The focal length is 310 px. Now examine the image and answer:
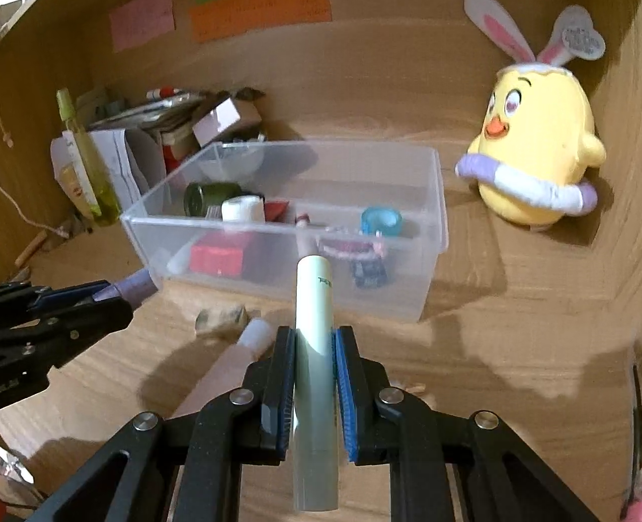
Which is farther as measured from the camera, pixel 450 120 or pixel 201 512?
pixel 450 120

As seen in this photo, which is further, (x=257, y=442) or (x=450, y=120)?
(x=450, y=120)

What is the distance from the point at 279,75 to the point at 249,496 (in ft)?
1.50

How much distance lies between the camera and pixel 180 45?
1.172 feet

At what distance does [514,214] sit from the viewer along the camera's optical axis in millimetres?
265

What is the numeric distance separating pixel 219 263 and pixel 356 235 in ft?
0.38

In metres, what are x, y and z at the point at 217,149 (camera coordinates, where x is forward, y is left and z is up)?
(0.342, 0.124, 0.134)

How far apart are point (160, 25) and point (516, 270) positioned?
0.58 m

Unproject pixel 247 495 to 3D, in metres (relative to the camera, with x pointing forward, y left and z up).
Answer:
(0.133, 0.040, -0.130)

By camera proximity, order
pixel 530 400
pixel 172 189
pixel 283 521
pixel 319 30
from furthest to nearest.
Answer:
pixel 319 30, pixel 172 189, pixel 530 400, pixel 283 521

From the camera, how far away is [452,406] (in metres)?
0.17

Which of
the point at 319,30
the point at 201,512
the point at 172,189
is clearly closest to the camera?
the point at 201,512

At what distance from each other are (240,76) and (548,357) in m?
0.49

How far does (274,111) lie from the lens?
0.41 meters

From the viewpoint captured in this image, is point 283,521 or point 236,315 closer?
point 283,521

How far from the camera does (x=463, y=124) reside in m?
0.36

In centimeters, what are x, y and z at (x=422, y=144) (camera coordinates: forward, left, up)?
(39.2, -14.1, 16.1)

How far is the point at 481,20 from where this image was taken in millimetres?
245

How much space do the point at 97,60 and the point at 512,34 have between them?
66.5 cm

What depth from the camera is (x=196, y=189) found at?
27.6cm

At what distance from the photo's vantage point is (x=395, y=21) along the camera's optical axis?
0.29 metres

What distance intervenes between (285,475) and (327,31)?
0.45 meters

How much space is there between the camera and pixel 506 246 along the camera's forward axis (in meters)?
0.27
